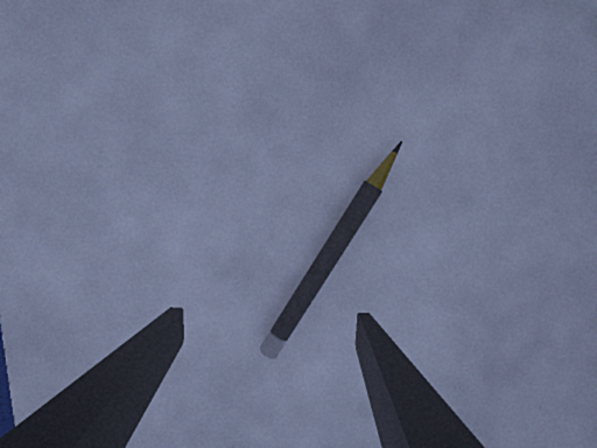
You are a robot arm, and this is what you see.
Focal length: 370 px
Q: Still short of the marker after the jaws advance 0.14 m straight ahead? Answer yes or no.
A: no
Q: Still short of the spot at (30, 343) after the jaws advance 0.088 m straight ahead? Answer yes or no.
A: no
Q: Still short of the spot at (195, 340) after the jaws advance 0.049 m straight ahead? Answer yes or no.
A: yes
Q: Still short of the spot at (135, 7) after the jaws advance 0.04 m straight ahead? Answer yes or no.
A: yes
